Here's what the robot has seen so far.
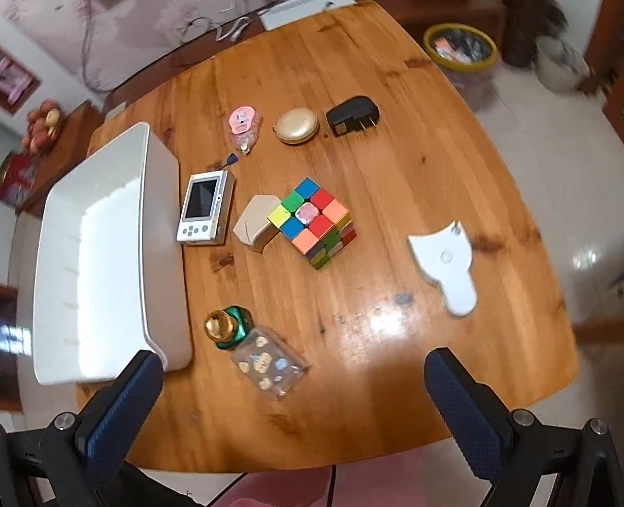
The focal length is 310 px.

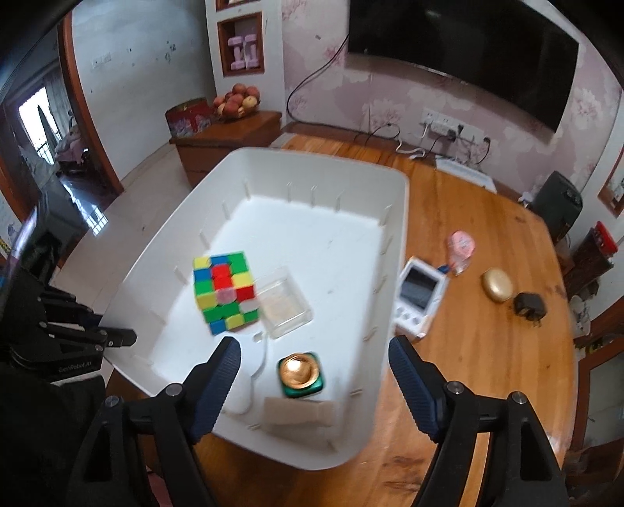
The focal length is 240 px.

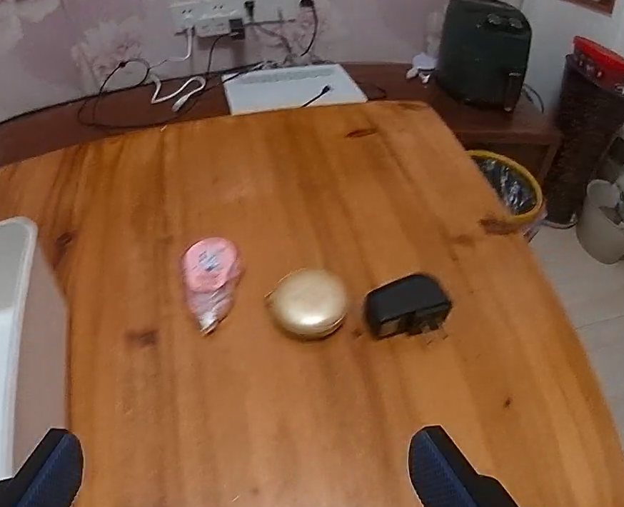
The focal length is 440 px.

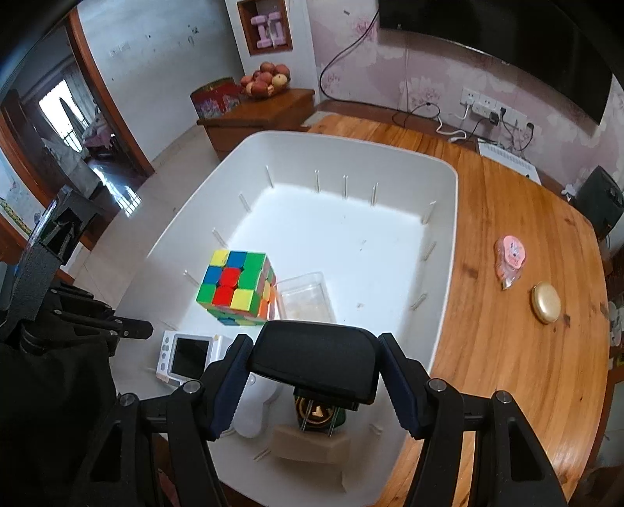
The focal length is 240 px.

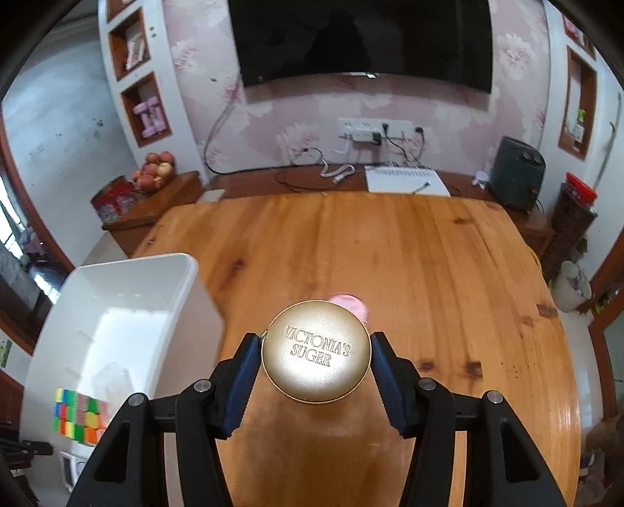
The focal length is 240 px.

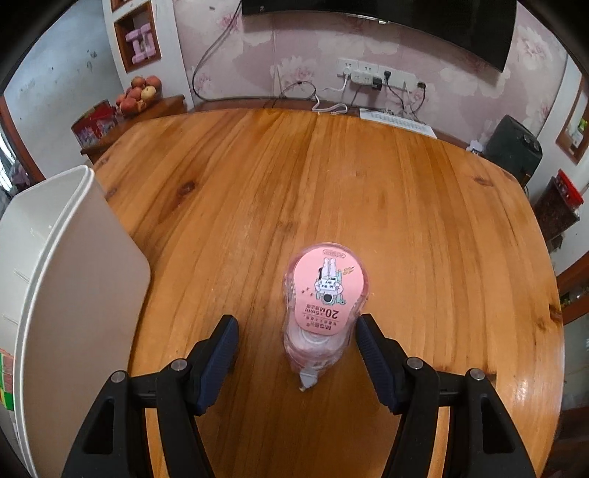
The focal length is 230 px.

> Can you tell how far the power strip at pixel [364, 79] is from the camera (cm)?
The camera sees the power strip at pixel [364, 79] at a depth of 71.0 centimeters.
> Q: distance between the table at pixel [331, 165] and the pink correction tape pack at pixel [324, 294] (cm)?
The distance separating the table at pixel [331, 165] and the pink correction tape pack at pixel [324, 294] is roughly 13.2 centimeters.
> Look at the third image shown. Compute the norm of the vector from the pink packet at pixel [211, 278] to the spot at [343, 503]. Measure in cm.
A straight line from the pink packet at pixel [211, 278] to the spot at [343, 503] would be 18.3 centimeters long.
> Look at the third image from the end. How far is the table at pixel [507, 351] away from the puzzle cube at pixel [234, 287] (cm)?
The table at pixel [507, 351] and the puzzle cube at pixel [234, 287] are 28.8 centimeters apart.
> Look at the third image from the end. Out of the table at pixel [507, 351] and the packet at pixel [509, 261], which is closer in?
Checking the table at pixel [507, 351] against the packet at pixel [509, 261], the one with less depth is the table.
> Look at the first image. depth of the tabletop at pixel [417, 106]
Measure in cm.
The distance from the camera to the tabletop at pixel [417, 106] is 35.2 centimeters.
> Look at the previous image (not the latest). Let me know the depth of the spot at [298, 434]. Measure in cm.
The estimated depth of the spot at [298, 434] from the camera is 16.4 centimeters.
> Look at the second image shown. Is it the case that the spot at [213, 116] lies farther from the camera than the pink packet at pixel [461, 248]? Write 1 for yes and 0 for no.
1
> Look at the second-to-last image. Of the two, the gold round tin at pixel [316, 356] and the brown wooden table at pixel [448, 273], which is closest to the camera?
Weighing the gold round tin at pixel [316, 356] against the brown wooden table at pixel [448, 273] for camera distance, the nearer is the gold round tin.
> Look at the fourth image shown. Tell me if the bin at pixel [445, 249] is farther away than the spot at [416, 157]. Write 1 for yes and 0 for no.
0
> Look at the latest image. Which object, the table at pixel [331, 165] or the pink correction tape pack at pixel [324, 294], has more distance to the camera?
Of the table at pixel [331, 165] and the pink correction tape pack at pixel [324, 294], the camera is farther from the table.
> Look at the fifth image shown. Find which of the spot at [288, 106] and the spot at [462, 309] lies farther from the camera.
Of the spot at [288, 106] and the spot at [462, 309], the more remote from the camera is the spot at [288, 106].
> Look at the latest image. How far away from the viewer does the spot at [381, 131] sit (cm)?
The picture puts the spot at [381, 131] at a depth of 23.2 centimeters.
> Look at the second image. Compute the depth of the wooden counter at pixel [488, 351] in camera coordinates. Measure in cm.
The wooden counter at pixel [488, 351] has a depth from the camera of 23.7 centimeters.
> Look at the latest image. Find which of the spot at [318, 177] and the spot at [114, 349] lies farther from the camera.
Between the spot at [114, 349] and the spot at [318, 177], the one that lies farther from the camera is the spot at [318, 177].
